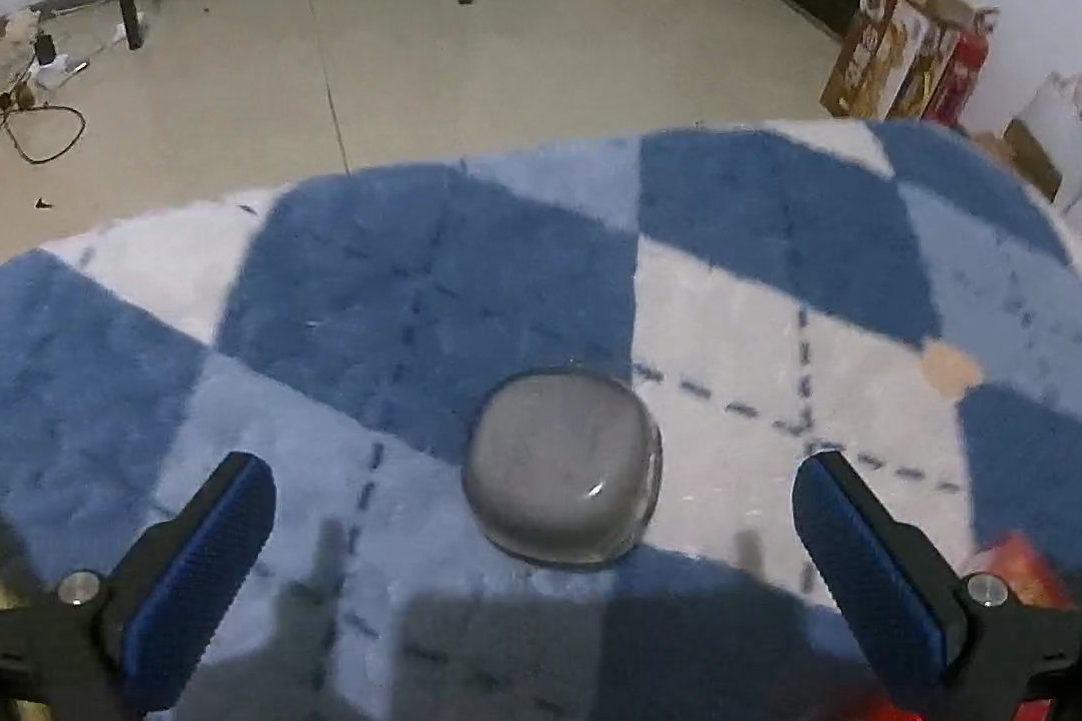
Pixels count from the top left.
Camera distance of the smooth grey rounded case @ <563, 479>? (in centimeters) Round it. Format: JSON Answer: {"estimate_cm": 14}
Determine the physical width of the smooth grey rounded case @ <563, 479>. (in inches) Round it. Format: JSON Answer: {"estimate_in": 2}
